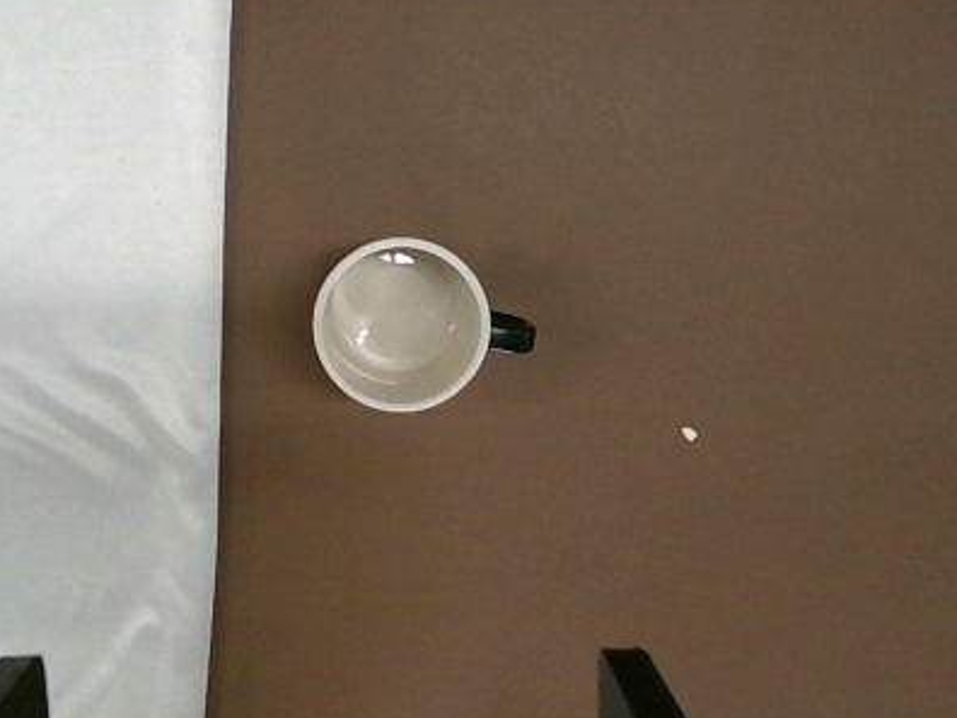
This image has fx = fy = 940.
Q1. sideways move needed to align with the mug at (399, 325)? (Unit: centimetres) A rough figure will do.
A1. The sideways correction needed to align the end effector with the mug at (399, 325) is 2 cm right.

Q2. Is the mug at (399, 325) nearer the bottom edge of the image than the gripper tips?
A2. No.

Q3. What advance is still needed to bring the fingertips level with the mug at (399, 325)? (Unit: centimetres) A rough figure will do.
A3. The forward offset of the mug at (399, 325) from the gripper's fingertips along the approach axis is 42 cm.

